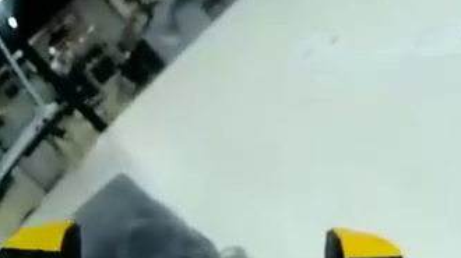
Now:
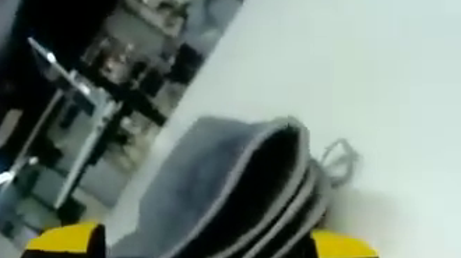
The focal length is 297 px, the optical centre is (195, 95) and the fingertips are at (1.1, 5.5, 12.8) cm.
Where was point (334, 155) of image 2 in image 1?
[229, 254]
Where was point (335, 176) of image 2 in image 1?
out of view
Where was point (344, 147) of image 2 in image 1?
[238, 251]
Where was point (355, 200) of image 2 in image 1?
out of view
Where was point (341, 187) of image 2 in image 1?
out of view
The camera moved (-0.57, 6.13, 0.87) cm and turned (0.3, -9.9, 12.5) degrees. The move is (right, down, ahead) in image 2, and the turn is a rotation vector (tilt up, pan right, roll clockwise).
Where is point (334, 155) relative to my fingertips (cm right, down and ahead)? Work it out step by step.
Same point in image 1: (229, 254)
Lens distortion: too large to triangulate
Depth by eye ≈ 16.8 cm
Right of the camera ≈ 8.7 cm
Down from the camera ≈ 3.7 cm
Offset = (right, down, depth) - fingertips = (8.7, 3.7, 16.8) - (1.1, 5.5, 12.8) = (7.6, -1.8, 4.0) cm
Between the fingers? no
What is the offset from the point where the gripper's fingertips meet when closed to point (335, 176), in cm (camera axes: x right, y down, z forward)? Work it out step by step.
Same point in image 1: out of view, so can't triangulate
Depth by eye ≈ 15.6 cm
Right of the camera ≈ 8.2 cm
Down from the camera ≈ 4.7 cm
Offset = (right, down, depth) - fingertips = (8.2, 4.7, 15.6) - (1.1, 5.5, 12.8) = (7.1, -0.8, 2.8) cm
Between the fingers? no
